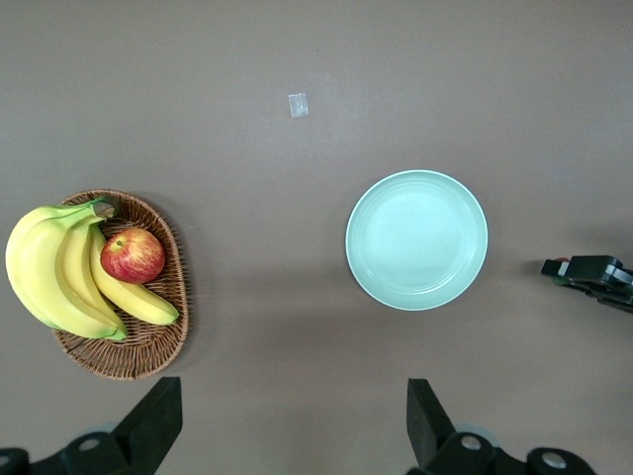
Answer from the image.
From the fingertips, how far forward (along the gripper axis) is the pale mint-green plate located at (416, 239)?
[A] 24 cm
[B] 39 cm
B
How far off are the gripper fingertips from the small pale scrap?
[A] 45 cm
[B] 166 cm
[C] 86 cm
A
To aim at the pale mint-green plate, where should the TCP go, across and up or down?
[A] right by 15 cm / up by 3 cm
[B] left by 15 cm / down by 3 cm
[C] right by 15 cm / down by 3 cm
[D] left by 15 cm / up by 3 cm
A
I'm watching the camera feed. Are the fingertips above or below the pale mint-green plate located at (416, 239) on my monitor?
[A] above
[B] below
B
